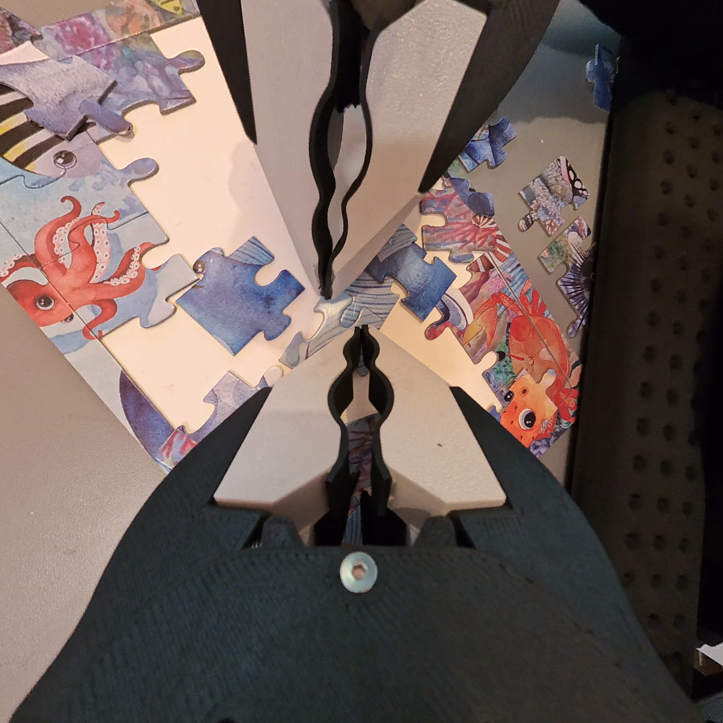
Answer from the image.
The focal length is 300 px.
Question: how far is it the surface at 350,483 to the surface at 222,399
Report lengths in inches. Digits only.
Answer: 2.9

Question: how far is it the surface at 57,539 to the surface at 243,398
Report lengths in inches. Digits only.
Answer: 3.4

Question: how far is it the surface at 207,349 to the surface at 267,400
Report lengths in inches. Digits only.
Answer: 2.6

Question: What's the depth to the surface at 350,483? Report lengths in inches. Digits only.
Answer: 5.9

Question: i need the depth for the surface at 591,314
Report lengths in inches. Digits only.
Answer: 7.6

